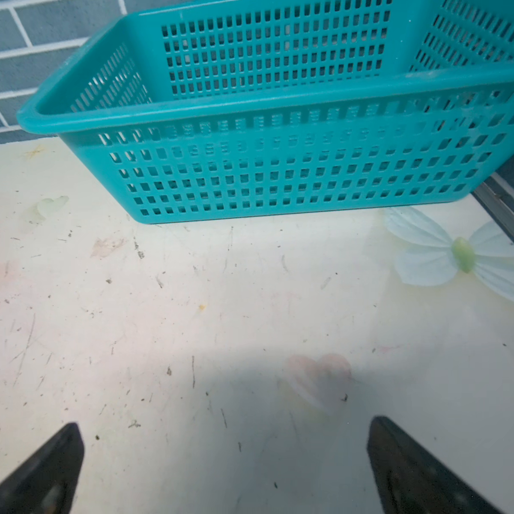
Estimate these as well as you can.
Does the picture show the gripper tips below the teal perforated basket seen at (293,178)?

Yes.

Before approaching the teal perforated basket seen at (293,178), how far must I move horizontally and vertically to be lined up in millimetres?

52 mm right and 47 mm up should do it.

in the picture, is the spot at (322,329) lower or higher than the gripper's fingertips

In the picture, the spot at (322,329) appears higher than the gripper's fingertips.

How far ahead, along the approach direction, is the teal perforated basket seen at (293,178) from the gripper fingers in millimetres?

150 mm in the pointing direction.

